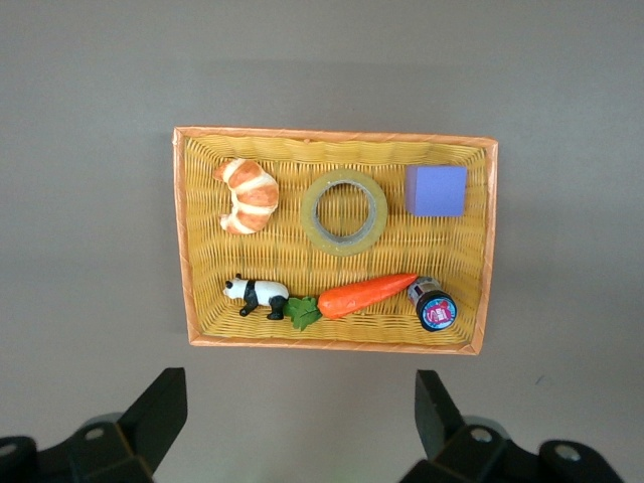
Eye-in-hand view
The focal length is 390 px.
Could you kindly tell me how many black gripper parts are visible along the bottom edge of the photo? There are two black gripper parts along the bottom edge.
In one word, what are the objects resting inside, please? Basket
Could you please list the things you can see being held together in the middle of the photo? Croissant, tape roll, purple-blue block, panda, carrot, jar
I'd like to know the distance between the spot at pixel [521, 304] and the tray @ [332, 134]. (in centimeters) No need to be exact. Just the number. 38
